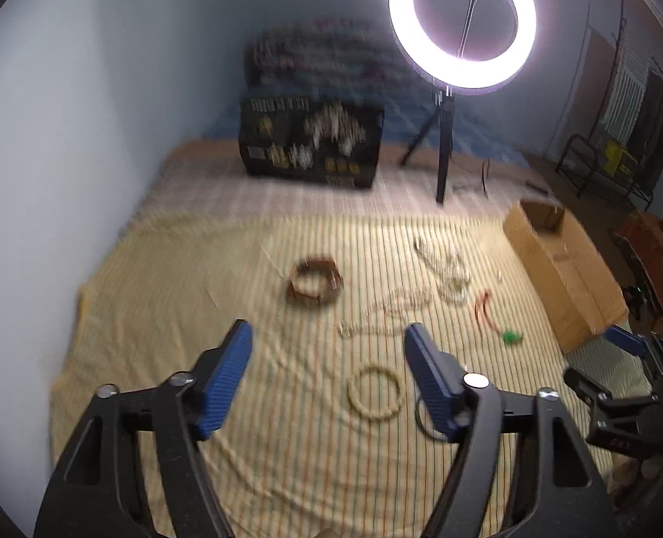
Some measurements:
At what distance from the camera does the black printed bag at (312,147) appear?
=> 409 millimeters
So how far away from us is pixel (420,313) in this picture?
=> 312 millimeters
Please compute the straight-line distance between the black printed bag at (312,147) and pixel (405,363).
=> 346 millimeters
